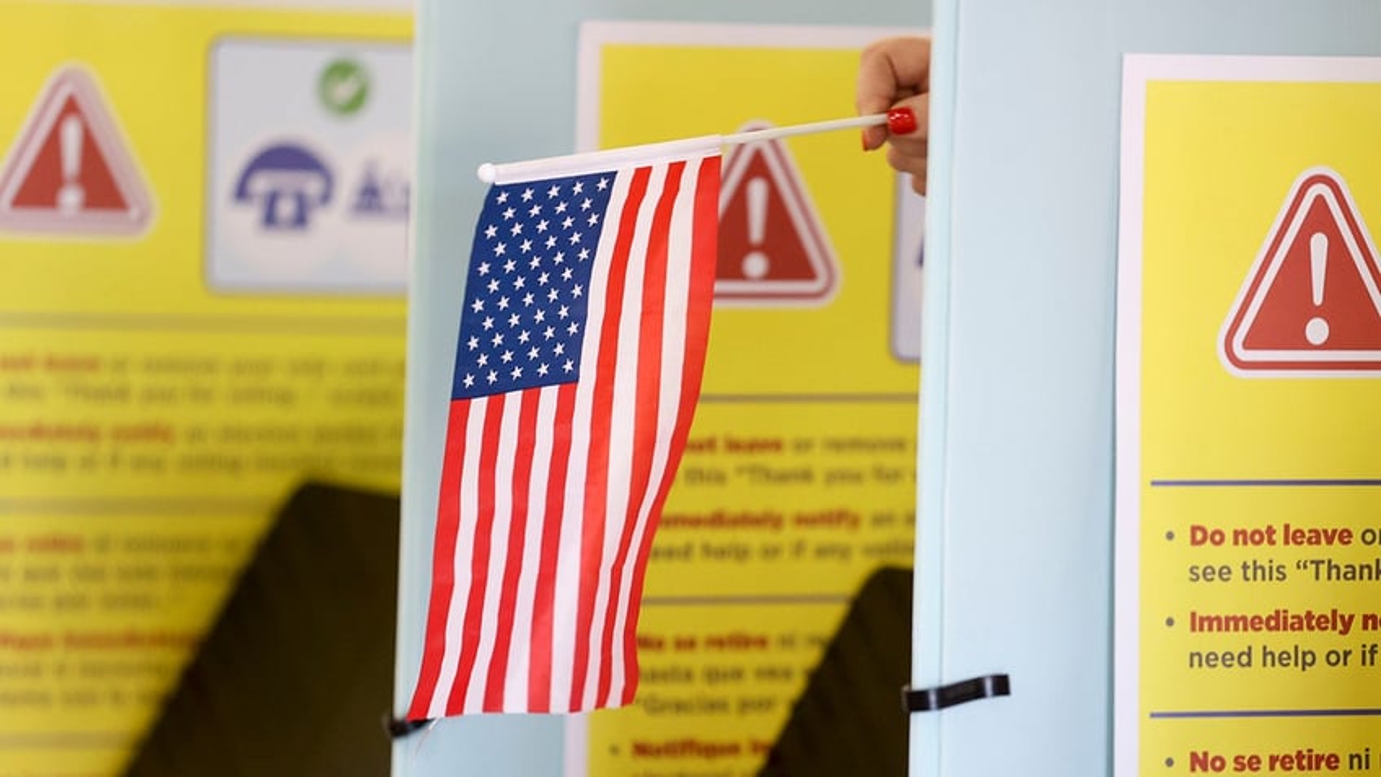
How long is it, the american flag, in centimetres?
29 cm
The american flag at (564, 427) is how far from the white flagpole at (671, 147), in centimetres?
16 cm
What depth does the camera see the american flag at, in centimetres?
136 cm
